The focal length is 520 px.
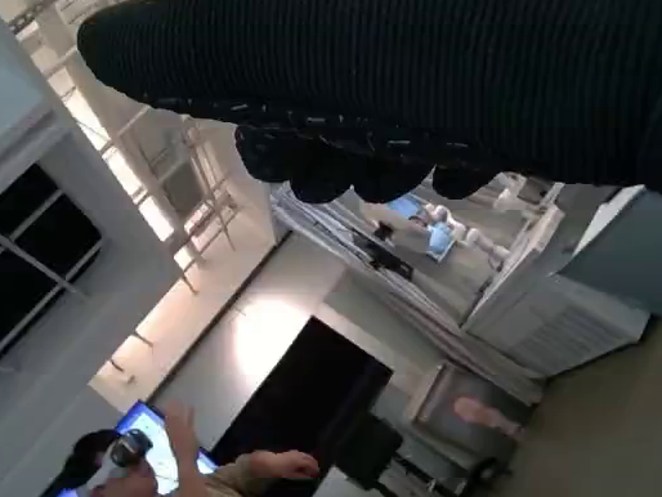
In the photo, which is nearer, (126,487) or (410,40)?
(410,40)

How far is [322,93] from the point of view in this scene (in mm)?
69

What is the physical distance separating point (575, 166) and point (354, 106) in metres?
0.028

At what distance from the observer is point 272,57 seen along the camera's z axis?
7.0 centimetres

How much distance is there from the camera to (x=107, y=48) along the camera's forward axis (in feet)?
0.272

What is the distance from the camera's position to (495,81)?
6.1 centimetres

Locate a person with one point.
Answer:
[156, 496]

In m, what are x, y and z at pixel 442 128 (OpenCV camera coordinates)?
(0.014, -0.015, 0.066)

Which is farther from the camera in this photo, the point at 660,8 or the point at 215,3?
the point at 215,3

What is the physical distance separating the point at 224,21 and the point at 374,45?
0.023 metres

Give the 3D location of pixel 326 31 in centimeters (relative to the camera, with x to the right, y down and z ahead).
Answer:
(-0.1, -2.8, 6.6)

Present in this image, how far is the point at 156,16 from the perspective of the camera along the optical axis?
78 mm

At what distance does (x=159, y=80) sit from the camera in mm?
81

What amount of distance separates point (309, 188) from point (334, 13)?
0.060 metres

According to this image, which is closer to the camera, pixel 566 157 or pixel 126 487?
pixel 566 157

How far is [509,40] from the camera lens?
0.059 meters

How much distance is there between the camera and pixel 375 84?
0.217 ft

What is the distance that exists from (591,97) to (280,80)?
39 millimetres
